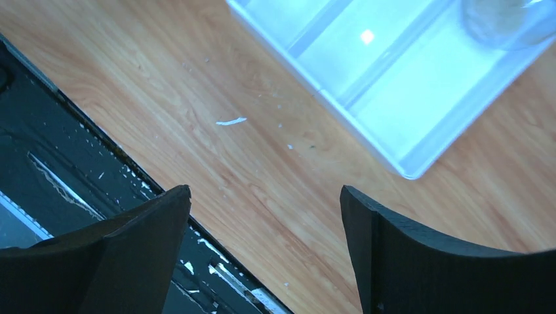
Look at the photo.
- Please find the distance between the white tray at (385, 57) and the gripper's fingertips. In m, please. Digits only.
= 0.246
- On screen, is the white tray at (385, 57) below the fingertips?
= no
